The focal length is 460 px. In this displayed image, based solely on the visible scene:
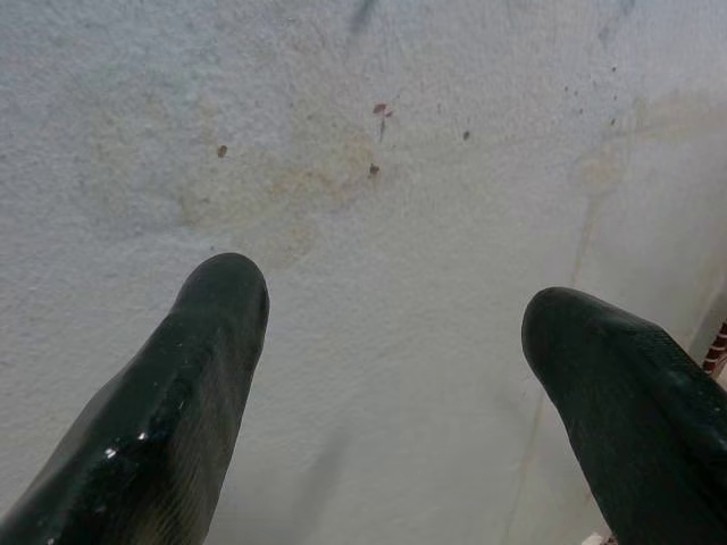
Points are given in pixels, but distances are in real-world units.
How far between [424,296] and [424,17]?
0.455ft

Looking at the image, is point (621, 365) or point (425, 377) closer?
point (621, 365)

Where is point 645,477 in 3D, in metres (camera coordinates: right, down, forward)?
(0.040, 0.029, 0.064)

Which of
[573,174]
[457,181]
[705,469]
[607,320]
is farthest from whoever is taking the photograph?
[573,174]

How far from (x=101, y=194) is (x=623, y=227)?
13.31 inches

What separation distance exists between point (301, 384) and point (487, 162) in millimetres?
150

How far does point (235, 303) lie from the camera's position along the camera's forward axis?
8.4 cm

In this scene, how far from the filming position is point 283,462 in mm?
257

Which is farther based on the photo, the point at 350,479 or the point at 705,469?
the point at 350,479

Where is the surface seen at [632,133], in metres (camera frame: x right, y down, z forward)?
(0.175, -0.090, 0.291)

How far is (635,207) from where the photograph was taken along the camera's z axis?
1.098ft

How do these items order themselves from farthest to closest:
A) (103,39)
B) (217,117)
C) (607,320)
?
(217,117) > (103,39) > (607,320)

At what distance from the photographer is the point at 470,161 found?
0.229m

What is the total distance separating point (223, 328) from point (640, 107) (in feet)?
1.013

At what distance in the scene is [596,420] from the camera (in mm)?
76

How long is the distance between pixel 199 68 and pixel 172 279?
3.06 inches

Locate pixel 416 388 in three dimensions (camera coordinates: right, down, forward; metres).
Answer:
(0.035, 0.074, 0.293)

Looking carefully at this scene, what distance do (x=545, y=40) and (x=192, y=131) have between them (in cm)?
17.2

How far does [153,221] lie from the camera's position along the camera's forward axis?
0.537 feet

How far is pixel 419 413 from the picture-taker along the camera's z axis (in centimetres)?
30.8

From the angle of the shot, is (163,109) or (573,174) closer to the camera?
(163,109)

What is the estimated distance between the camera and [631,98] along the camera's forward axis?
0.274 meters

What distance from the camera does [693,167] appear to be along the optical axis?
13.92 inches
